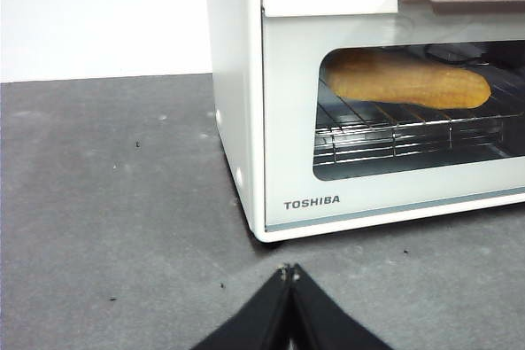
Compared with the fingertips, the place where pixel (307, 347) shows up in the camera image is lower.
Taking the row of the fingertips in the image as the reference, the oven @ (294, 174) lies above it.
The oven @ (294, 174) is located 6 in from the end effector's fingertips.
